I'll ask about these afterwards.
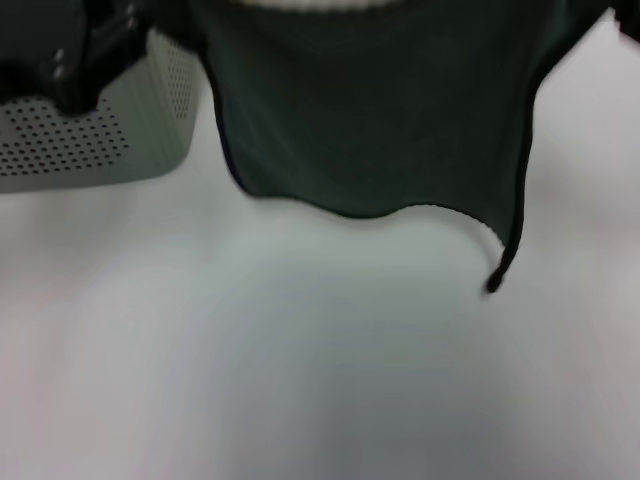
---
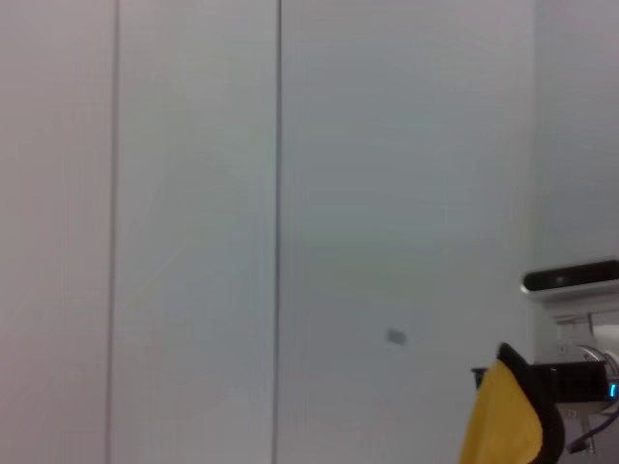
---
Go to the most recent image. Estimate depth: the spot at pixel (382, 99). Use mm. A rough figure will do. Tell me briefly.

The camera is 648 mm from the spot at pixel (382, 99).

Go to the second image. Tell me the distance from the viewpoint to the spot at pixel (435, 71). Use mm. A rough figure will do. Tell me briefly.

It's roughly 644 mm from the lens.

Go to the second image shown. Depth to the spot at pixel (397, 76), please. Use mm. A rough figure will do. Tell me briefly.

I'd estimate 643 mm.

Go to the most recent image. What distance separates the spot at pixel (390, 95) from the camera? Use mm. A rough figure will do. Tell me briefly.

Roughly 646 mm from the viewpoint.

